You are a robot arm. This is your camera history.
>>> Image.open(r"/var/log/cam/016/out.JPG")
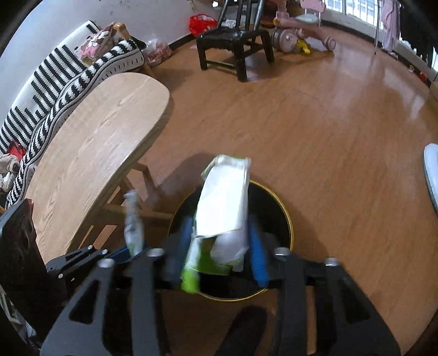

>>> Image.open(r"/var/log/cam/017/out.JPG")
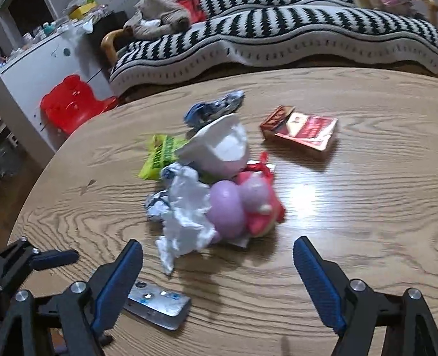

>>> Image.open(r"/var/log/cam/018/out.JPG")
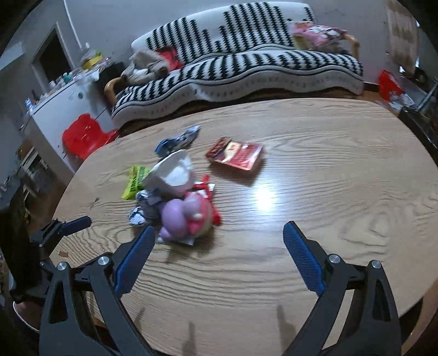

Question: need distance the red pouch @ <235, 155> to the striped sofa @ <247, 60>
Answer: 75.9 cm

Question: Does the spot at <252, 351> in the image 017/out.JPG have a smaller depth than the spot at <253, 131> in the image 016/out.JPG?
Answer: yes

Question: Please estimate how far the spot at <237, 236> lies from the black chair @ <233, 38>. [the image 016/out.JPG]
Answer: 102.1 cm

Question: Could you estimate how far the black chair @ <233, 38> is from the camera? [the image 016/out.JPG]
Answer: 69.3 cm

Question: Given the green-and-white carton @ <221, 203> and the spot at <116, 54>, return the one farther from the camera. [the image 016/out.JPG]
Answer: the spot at <116, 54>

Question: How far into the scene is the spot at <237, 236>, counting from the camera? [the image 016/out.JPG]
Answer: 9.6 cm

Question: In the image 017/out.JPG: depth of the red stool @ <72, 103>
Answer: 104.8 cm

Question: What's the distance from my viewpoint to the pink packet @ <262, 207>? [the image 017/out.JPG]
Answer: 17.3 cm

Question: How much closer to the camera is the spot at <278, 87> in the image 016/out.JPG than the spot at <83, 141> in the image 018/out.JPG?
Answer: 15.5 cm

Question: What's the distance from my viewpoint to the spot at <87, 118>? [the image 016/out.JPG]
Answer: 29.2 cm

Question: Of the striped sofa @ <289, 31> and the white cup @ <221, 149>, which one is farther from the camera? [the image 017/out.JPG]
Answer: the striped sofa

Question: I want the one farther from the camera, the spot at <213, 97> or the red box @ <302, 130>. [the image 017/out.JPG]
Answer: the spot at <213, 97>

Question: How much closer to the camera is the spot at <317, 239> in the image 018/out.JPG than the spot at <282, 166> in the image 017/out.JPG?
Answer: 7.9 cm

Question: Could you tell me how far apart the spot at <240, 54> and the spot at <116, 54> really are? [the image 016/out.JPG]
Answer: 74.3 cm

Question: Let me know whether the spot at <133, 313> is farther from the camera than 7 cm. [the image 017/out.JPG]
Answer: yes

